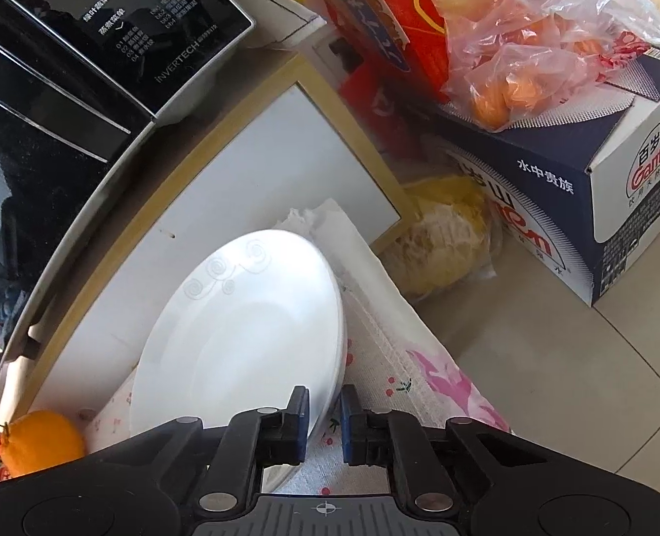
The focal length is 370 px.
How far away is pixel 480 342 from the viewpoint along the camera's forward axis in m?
0.449

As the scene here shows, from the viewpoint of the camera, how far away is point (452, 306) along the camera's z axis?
0.495 metres

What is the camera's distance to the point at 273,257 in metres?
0.199

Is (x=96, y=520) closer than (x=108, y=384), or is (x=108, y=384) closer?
(x=96, y=520)

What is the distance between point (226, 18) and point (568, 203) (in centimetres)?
30.5

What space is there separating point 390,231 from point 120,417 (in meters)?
0.309

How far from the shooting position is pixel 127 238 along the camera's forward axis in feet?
0.837

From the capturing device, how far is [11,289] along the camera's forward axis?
18.9 cm

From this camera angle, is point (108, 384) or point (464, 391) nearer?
point (464, 391)

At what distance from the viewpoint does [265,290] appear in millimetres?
201

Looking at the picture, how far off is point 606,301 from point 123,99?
52.3 centimetres

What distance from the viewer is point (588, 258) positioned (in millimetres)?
316

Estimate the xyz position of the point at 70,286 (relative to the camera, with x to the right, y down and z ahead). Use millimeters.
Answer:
(-239, 11, 280)

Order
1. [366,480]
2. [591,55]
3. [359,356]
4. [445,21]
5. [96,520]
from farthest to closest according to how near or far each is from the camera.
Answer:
[445,21], [591,55], [359,356], [366,480], [96,520]

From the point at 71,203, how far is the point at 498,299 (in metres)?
0.484

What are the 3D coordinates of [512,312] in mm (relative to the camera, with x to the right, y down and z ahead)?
(242, 54, 445)

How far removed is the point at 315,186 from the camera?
0.294 meters

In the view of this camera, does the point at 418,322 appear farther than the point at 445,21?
No

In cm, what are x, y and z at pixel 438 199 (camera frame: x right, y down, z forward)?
(13.6, -8.9, 44.8)

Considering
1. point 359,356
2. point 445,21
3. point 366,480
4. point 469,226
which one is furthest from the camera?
point 469,226

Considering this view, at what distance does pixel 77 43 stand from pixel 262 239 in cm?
15.9

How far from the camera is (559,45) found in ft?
0.757

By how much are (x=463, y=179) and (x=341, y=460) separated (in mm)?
413
